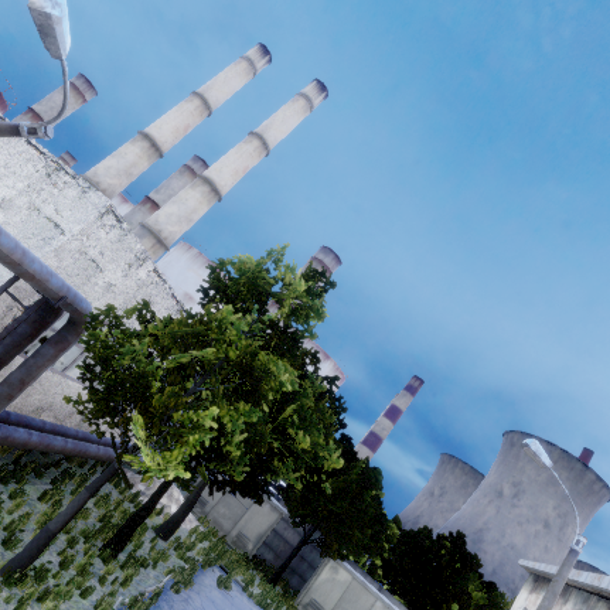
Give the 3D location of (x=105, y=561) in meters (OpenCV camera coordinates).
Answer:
(-5.89, 7.68, 13.78)

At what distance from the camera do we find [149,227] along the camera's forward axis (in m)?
36.0

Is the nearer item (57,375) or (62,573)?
(62,573)

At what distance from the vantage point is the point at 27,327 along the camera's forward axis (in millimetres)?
13295

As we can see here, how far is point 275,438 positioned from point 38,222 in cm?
954

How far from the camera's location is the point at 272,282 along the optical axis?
12.1 meters

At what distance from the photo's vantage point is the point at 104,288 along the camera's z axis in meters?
16.5

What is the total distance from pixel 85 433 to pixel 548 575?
78.5ft

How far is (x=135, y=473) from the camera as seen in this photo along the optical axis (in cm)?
2581

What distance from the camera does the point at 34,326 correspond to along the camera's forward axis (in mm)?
13355

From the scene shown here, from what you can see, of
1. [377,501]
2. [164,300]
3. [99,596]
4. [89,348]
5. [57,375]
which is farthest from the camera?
[377,501]

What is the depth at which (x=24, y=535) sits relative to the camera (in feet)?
39.8

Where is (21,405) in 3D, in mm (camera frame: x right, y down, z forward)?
(-10015, 3641, 16911)

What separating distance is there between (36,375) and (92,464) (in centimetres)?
1008

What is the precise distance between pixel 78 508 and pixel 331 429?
1170cm

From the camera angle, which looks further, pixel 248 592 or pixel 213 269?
pixel 248 592

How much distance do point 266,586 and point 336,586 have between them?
168 inches

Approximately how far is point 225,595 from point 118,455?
12.8 metres

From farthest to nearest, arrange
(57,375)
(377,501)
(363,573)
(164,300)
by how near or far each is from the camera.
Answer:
1. (377,501)
2. (363,573)
3. (164,300)
4. (57,375)

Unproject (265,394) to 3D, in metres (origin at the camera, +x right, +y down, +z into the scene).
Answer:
(-0.93, 2.25, 11.31)

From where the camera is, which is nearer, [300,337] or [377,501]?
[300,337]

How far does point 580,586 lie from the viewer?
1994 cm

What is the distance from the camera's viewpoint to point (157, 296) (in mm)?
19551
